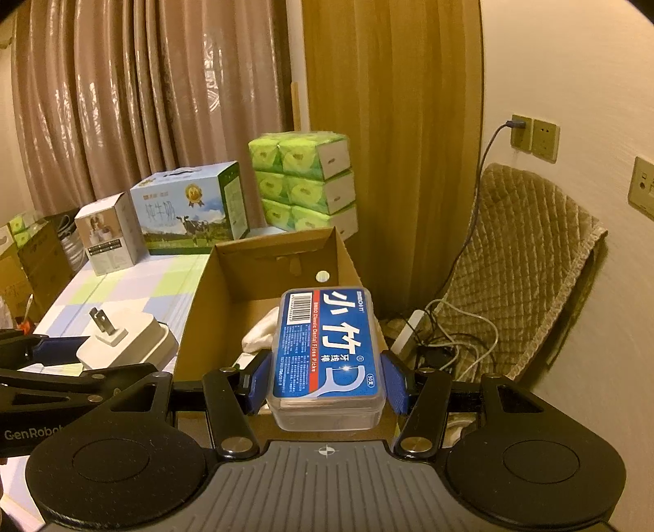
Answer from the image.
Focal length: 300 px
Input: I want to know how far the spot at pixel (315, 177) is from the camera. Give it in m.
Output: 0.615 m.
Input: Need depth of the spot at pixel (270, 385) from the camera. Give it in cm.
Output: 12.1 cm.
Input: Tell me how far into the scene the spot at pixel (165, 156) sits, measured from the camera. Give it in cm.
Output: 134.5 cm.
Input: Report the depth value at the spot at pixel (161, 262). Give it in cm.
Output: 71.4 cm.
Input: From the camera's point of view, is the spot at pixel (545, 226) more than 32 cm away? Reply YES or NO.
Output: YES.
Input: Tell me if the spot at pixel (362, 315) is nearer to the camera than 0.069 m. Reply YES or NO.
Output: NO.
